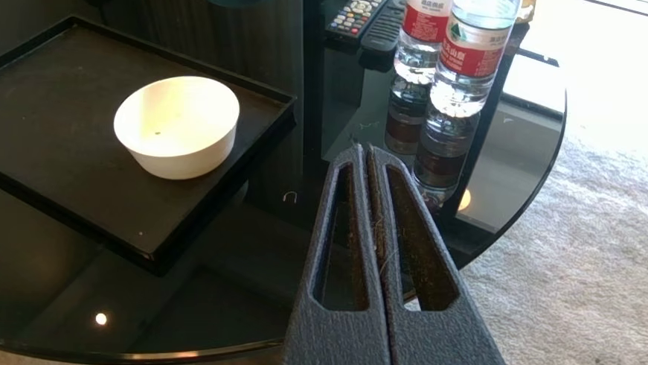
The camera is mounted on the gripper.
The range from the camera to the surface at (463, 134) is 21.3 inches.
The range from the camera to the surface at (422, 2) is 20.4 inches.
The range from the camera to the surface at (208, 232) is 17.4 inches.
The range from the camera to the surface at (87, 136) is 20.1 inches.
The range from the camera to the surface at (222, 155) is 18.4 inches.
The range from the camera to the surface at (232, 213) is 18.0 inches.
